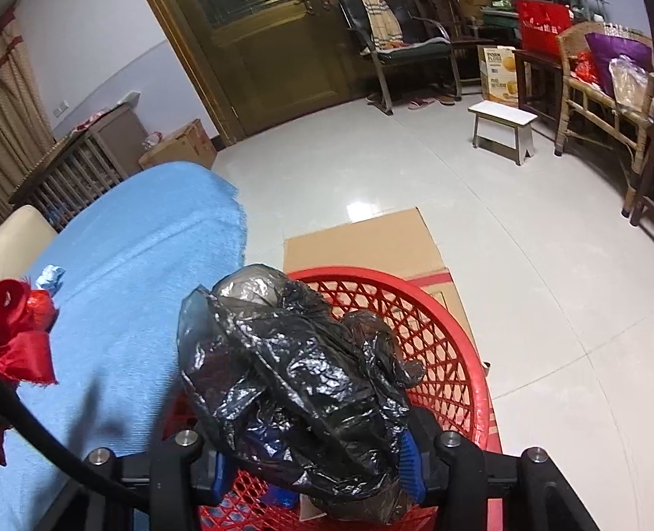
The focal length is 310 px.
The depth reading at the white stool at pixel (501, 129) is 115 centimeters.
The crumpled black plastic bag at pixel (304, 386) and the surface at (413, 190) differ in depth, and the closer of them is the crumpled black plastic bag at pixel (304, 386).
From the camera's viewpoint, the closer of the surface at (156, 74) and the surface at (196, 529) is the surface at (196, 529).
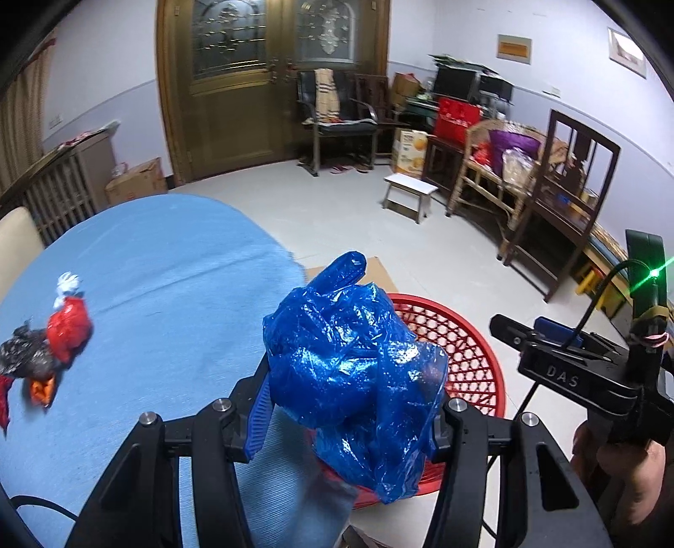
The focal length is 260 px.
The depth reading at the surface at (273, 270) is 29 centimeters.
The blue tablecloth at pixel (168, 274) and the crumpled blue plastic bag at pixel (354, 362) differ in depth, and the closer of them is the crumpled blue plastic bag.
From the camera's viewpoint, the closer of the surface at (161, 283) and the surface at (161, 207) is the surface at (161, 283).
